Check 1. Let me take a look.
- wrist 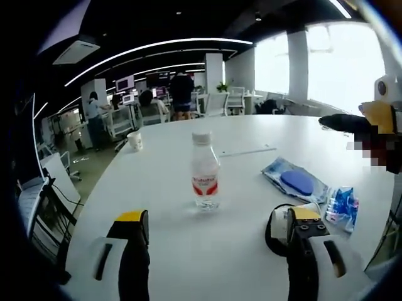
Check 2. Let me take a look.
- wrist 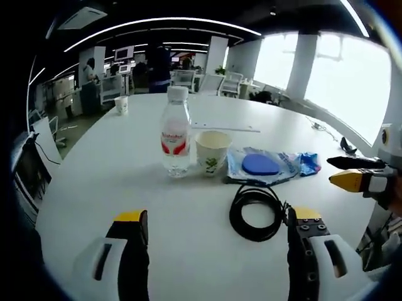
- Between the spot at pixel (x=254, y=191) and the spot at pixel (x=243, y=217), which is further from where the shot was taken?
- the spot at pixel (x=254, y=191)
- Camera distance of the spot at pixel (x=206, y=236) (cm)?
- roughly 18.0 centimeters
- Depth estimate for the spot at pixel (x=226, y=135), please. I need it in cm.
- roughly 28.0 centimeters
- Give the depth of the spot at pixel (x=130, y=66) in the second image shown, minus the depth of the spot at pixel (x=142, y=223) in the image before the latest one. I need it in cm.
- 209.9 centimeters
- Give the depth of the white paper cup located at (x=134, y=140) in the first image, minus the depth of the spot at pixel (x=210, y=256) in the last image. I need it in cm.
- 37.5 centimeters
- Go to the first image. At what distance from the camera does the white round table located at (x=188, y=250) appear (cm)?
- roughly 19.3 centimeters
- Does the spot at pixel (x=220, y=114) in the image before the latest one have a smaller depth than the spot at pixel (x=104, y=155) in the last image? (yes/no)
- no
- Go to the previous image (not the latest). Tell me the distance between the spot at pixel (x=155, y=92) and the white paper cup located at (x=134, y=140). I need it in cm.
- roughly 294.0 centimeters
